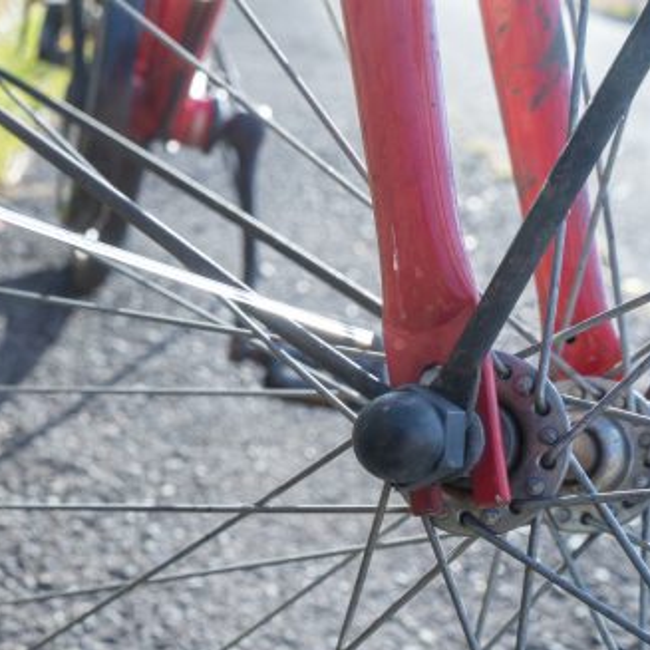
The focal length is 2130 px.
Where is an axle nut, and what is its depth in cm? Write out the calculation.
Pixel: (412, 438)
Edges: (354, 432), (466, 442)
Size in pixels = √((466 - 354)² + (442 - 432)²) = 112 px
Real size ≈ 2.8 cm
Depth = focal length × real size / size in pixels = 2130 × 2.8 / 112 = 53.2 cm
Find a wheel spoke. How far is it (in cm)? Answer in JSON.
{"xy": [156, 581], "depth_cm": 69.8}
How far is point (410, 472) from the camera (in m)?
0.530
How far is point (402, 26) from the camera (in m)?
0.563
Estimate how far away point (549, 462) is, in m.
0.558
